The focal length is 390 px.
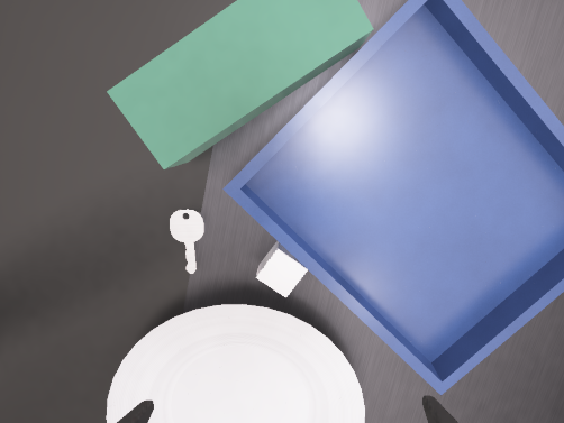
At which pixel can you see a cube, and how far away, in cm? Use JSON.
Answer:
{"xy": [280, 270], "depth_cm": 21.8}

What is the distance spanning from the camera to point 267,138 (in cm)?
22.4

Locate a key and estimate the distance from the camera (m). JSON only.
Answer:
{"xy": [188, 232], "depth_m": 0.234}

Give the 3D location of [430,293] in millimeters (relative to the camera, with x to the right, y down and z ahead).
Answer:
(93, 51, 237)

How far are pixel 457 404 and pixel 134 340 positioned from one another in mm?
217

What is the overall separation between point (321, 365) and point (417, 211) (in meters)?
0.11

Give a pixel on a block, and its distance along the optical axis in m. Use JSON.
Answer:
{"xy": [244, 58], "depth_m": 0.176}

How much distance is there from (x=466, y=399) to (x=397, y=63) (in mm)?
222

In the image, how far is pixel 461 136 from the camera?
0.709ft

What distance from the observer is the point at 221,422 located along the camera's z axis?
260mm

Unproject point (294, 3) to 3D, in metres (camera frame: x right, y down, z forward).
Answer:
(0.006, -0.091, 0.171)

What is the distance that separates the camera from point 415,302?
23.8cm

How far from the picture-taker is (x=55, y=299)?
25.0 cm

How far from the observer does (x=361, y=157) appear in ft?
0.72

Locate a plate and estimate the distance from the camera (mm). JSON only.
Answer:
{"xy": [239, 397], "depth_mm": 256}

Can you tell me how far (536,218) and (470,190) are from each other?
0.05 meters

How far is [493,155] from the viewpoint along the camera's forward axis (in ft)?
0.71

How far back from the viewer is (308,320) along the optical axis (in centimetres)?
24.7

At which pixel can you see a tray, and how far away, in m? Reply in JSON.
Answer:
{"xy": [435, 191], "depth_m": 0.223}
